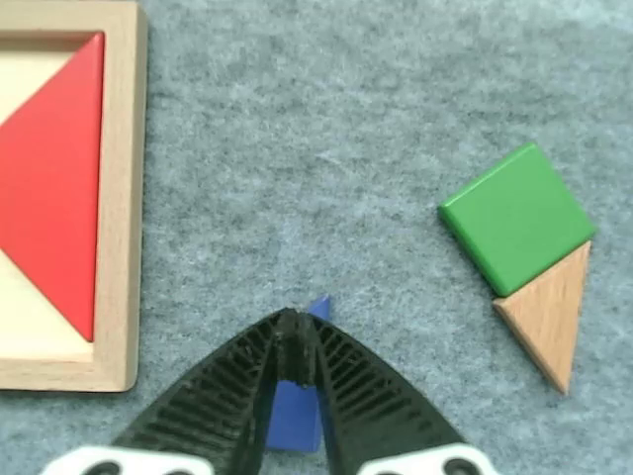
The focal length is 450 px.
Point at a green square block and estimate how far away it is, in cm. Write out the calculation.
Location: (517, 220)
Edges: (469, 253), (564, 186)
Apparent size = sqrt((564 - 469)**2 + (253 - 186)**2) = 116 px
Physical size ~ 3.6 cm
Depth = focal length * physical size / apparent size = 450 * 3.6 / 116 = 14.0 cm
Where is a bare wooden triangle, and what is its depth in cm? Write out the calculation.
Location: (541, 312)
Edges: (494, 304), (577, 317)
Apparent size = sqrt((577 - 494)**2 + (317 - 304)**2) = 84 px
Physical size ~ 2.5 cm
Depth = focal length * physical size / apparent size = 450 * 2.5 / 84 = 13.4 cm
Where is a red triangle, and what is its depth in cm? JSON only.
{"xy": [51, 138], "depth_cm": 13.5}
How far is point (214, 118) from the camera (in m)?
0.145
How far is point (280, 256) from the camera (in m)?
0.144
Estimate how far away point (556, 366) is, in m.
0.135
